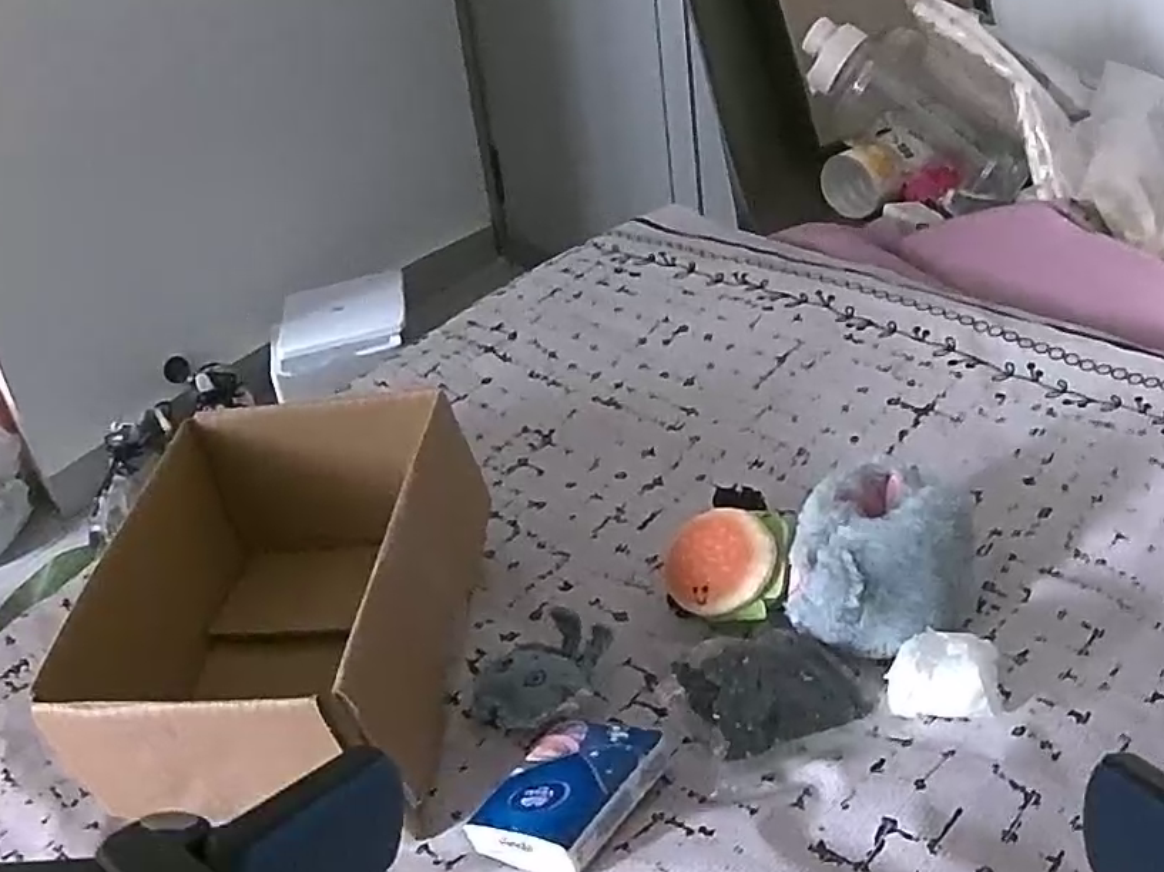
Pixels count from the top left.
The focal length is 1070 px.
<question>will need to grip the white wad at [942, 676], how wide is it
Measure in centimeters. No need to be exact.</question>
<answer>I'd estimate 5 centimeters.</answer>
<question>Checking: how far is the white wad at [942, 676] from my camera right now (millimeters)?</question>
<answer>Maybe 418 millimeters.</answer>
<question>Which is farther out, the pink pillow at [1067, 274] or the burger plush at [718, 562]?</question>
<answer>My answer is the pink pillow.</answer>
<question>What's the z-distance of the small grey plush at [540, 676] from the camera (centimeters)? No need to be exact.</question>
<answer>I'd say 46 centimeters.</answer>
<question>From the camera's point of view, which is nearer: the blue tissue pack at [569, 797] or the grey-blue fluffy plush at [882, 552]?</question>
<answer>The blue tissue pack is nearer.</answer>
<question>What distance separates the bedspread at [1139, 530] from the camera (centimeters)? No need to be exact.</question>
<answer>52 centimeters from the camera.</answer>
